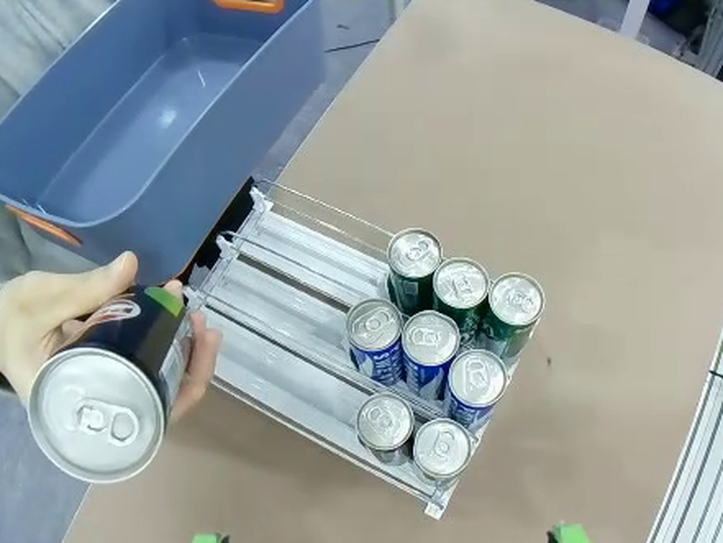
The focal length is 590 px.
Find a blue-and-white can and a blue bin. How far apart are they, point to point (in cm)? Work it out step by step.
Blue-and-white can: at (372, 323), depth ≈ 52.8 cm
Blue bin: at (135, 140), depth ≈ 48.9 cm
Gap across the image ≈ 28.1 cm
Depth gap = 52.8 - 48.9 = 3.9 cm
Total distance = sqrt(gap across the image^2 + depth gap^2) = sqrt(28.1^2 + 3.9^2) = 28.4 cm
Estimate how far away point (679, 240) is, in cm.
69.6
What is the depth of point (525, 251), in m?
0.70
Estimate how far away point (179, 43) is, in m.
0.53
